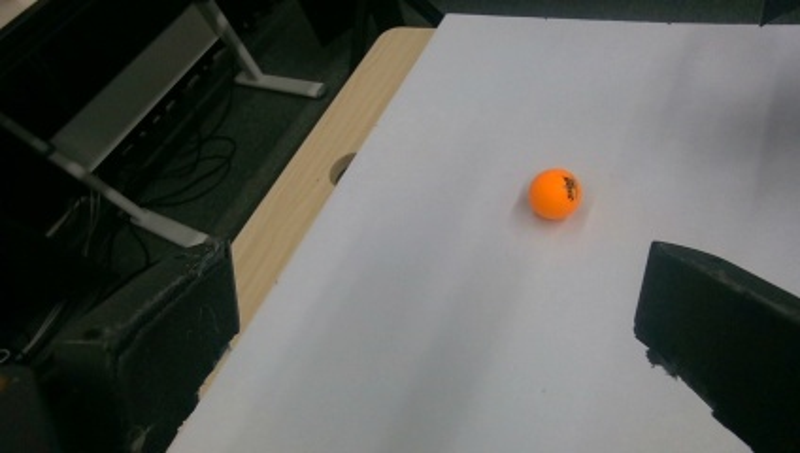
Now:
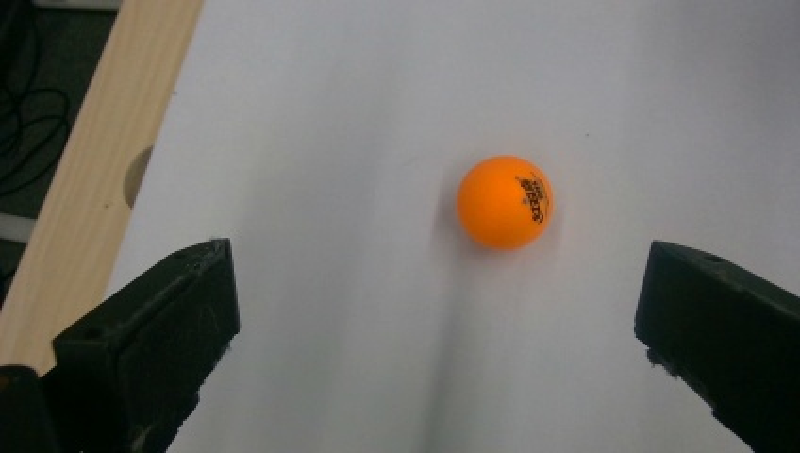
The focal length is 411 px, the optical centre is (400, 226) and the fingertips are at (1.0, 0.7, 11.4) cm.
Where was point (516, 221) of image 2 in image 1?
[558, 199]
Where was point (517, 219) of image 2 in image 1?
[559, 197]
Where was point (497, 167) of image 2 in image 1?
[552, 172]
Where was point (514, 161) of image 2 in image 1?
[561, 170]
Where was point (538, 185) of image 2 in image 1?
[573, 181]
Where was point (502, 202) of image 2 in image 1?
[552, 186]
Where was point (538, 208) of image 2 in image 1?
[571, 191]
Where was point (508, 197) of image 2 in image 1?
[556, 185]
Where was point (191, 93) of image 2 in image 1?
[385, 126]
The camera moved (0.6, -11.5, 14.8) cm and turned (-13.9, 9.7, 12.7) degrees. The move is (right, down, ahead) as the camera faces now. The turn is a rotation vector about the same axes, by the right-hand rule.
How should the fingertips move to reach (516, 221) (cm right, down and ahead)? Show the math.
Same point in image 1: (558, 199)
Lens distortion: small
Without the rotation = (558, 199) rotated by (13.9, -9.7, -12.7) degrees = (468, 72)
Disparity in y = 72 - 221 = -149 px
Pixels from centre = 72 - 226 = -154 px
Depth = (focal length · move down - pixels from centre · move ahead) / disparity = (411 · (-11.5) - (-154) · 14.8) / (-149) = (-4726.5 - (-2279.2)) / (-149) = -2447.3 / (-149) = 16.4 cm
Right of the camera = (x - centre x) · depth / focal length = (516 - 400) · 16.4 / 411 = 4.6 cm
Down from the camera = (y - centre y) · depth / focal length = (221 - 226) · 16.4 / 411 = -0.2 cm
From the fingertips = (right, down, depth) - fingertips = (4.6, -0.2, 16.4) - (1.0, 0.7, 11.4) = (3.6, -0.9, 5.0) cm
Between the fingers? no
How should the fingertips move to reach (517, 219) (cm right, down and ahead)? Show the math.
Same point in image 1: (559, 197)
Lens distortion: small
Without the rotation = (559, 197) rotated by (13.9, -9.7, -12.7) degrees = (469, 70)
Disparity in y = 70 - 219 = -149 px
Pixels from centre = 70 - 226 = -156 px
Depth = (focal length · move down - pixels from centre · move ahead) / disparity = (411 · (-11.5) - (-156) · 14.8) / (-149) = (-4726.5 - (-2308.8)) / (-149) = -2417.7 / (-149) = 16.2 cm
Right of the camera = (x - centre x) · depth / focal length = (517 - 400) · 16.2 / 411 = 4.6 cm
Down from the camera = (y - centre y) · depth / focal length = (219 - 226) · 16.2 / 411 = -0.3 cm
From the fingertips = (right, down, depth) - fingertips = (4.6, -0.3, 16.2) - (1.0, 0.7, 11.4) = (3.6, -1.0, 4.8) cm
Between the fingers? no
